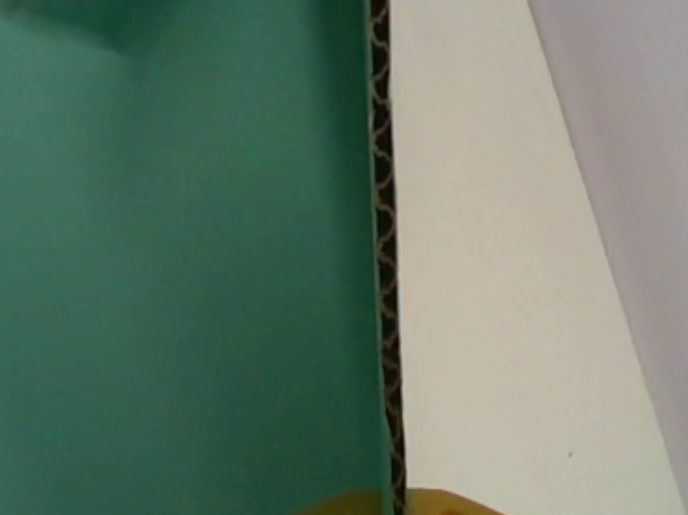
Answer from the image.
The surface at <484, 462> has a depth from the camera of 289 mm.
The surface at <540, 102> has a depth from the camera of 389 mm.
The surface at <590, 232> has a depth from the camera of 410 mm.
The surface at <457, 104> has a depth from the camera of 324 mm.
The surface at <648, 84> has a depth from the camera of 443 mm.
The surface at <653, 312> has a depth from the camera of 465 mm.
